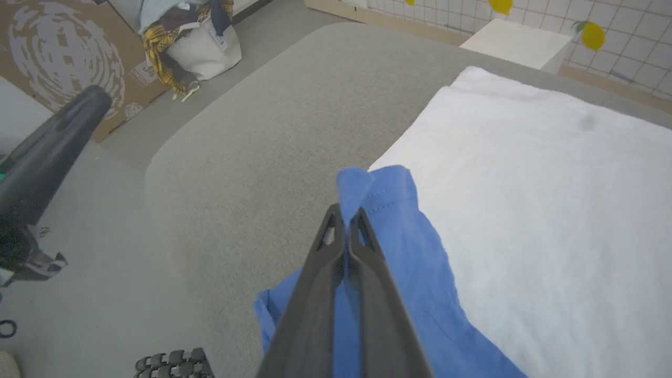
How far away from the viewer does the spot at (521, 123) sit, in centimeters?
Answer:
26.5 centimeters.
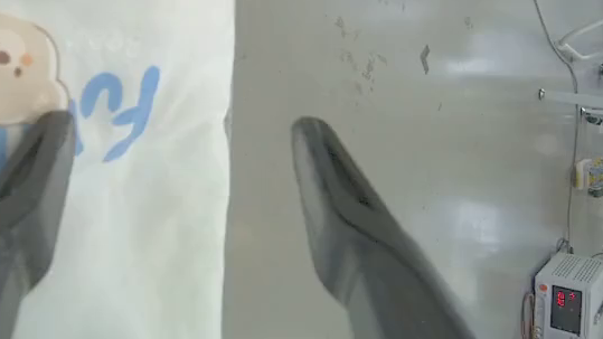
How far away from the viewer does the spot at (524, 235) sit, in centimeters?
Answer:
179.0 centimeters.
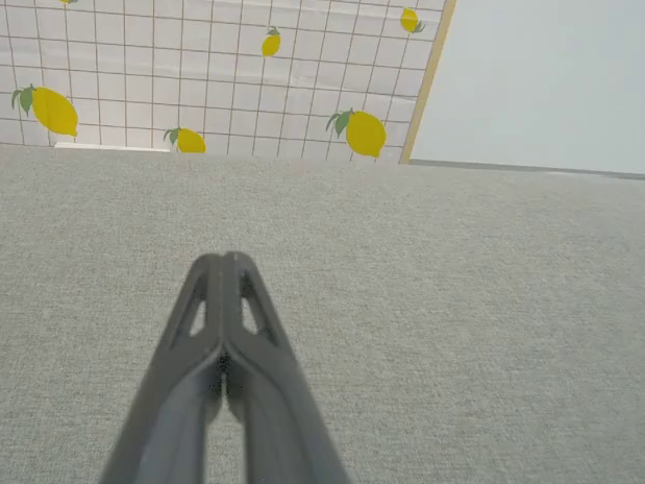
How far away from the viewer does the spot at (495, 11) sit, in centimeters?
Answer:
112.5 centimeters.
